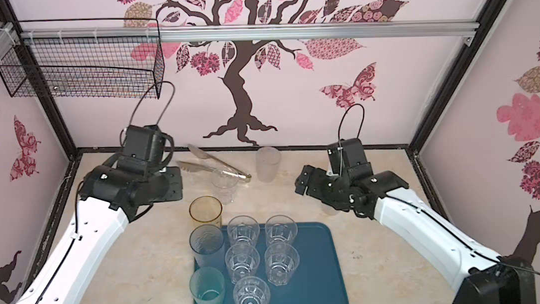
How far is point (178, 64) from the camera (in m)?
1.039
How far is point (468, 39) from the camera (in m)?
0.960
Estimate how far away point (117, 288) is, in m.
0.927
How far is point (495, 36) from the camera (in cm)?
92.1
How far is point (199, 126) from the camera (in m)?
1.212
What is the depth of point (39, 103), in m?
1.066
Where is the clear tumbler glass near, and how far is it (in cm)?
(279, 259), 94.9 cm
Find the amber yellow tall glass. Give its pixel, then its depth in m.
(204, 209), 0.917 m
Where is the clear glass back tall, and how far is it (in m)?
(268, 158), 1.112 m
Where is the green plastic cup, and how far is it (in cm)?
(207, 283), 86.6 cm
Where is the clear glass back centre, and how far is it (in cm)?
(225, 185), 112.4 cm
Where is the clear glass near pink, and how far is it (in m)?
(242, 230), 0.978 m
